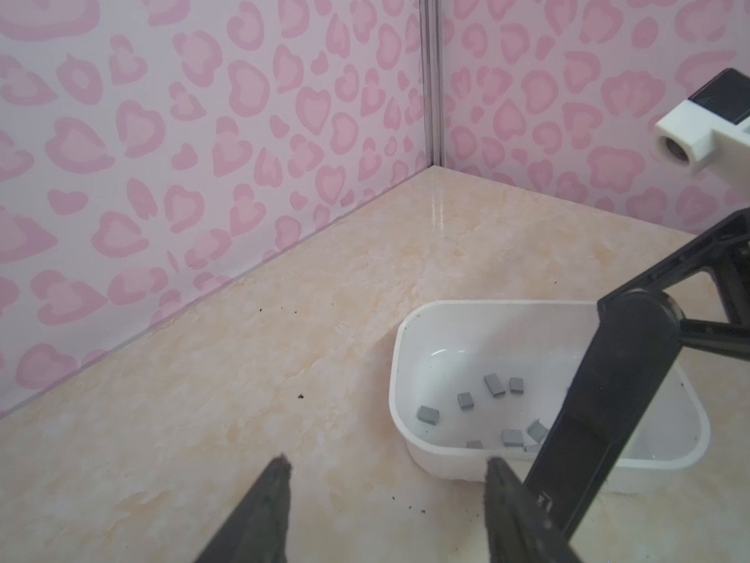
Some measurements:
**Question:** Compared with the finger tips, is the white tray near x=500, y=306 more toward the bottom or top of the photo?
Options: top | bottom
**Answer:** top

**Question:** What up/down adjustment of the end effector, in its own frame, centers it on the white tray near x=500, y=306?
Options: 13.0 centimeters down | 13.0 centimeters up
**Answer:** 13.0 centimeters down

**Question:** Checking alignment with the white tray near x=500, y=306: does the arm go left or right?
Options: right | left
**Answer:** right

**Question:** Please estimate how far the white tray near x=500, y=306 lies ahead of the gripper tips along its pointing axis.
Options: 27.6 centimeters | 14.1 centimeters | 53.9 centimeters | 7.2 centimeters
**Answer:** 27.6 centimeters

